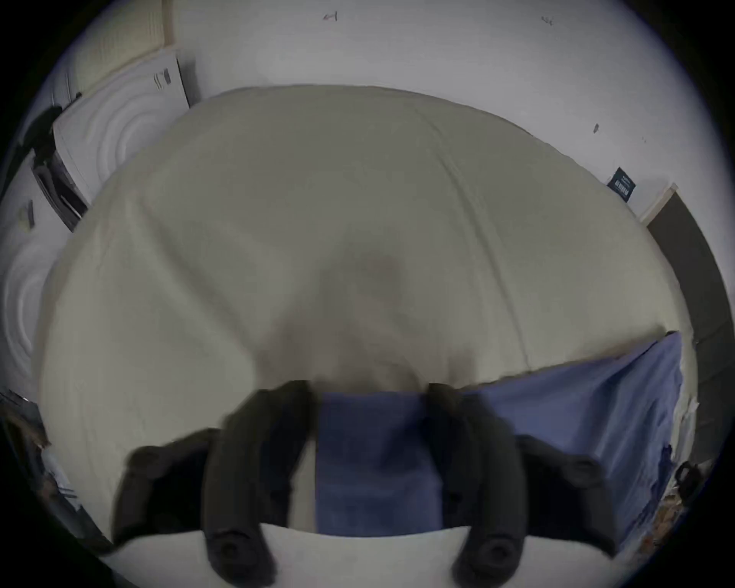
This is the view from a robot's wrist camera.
Question: The surface at column 262, row 223 and the surface at column 214, row 416: which of them is farther from the lens?
Answer: The surface at column 262, row 223.

Question: Distance from the surface at column 537, row 338 to the surface at column 315, row 189?
Answer: 8.9 inches.

Question: Which is the more distant of the surface at column 315, row 189 and the surface at column 432, row 333?
Answer: The surface at column 315, row 189.

Question: The surface at column 537, row 338 and the surface at column 479, row 180: which one is nearer to the camera?
Answer: The surface at column 537, row 338.

Question: Tell me how far into the scene the surface at column 400, row 121 sits, measured from the camera.
Answer: 11.6 inches.

